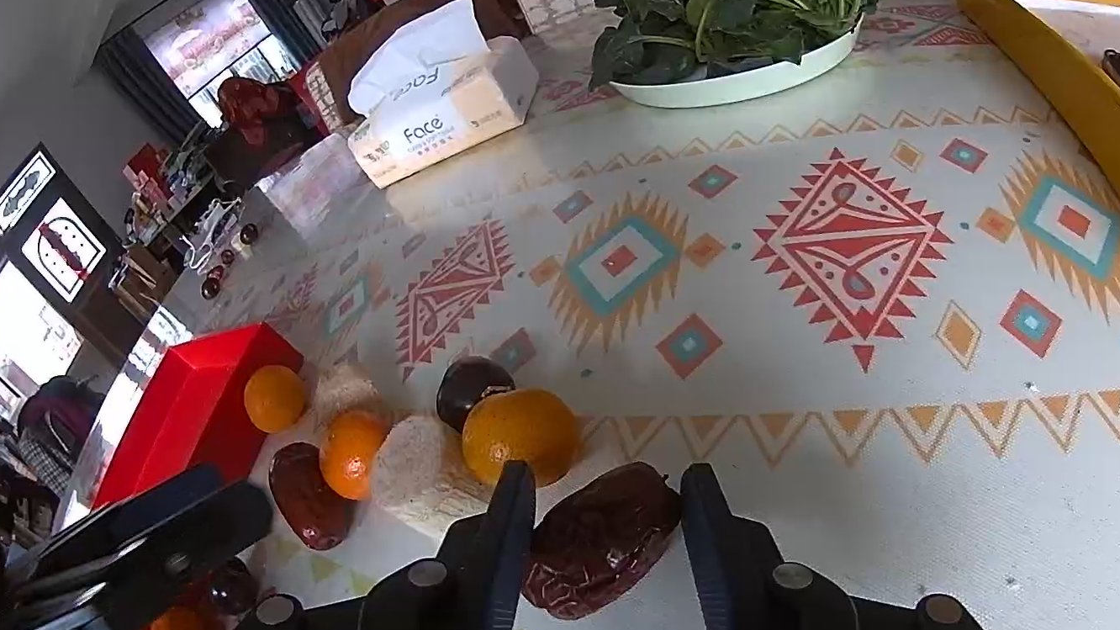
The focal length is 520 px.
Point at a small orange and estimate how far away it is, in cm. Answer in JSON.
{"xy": [528, 423], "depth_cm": 13.8}
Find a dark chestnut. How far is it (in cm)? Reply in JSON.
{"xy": [472, 378], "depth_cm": 17.0}
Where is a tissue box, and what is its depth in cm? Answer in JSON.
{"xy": [449, 108], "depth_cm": 33.2}
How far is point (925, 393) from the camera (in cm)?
12.3
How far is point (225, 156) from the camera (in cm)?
273.5
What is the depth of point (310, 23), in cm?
511.3
